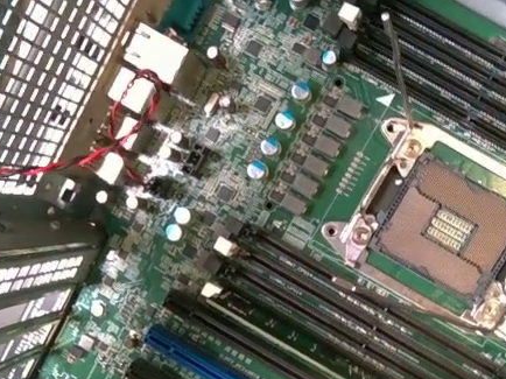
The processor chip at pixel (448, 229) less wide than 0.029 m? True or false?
False
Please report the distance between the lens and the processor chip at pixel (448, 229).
About 21.5 cm
